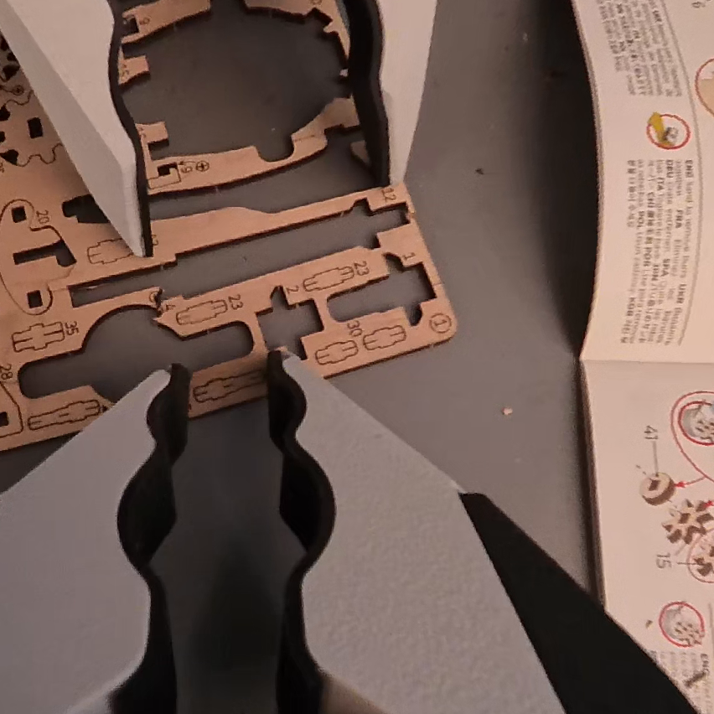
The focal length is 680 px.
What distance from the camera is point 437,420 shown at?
0.157 meters

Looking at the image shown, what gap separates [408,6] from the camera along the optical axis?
0.146 m

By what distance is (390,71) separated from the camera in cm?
15.0

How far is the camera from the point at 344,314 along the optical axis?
164 millimetres

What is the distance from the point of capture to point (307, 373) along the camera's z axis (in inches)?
4.98

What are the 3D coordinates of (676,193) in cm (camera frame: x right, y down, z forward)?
(6.5, -3.3, 16.3)

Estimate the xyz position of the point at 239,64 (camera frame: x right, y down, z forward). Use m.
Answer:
(-0.033, -0.076, 0.187)

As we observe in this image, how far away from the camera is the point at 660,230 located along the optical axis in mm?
161

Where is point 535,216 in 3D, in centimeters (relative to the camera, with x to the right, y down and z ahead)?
(4.0, -3.2, 17.9)

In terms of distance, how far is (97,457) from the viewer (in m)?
0.098

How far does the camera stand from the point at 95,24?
12.5 cm

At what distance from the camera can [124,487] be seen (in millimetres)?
92
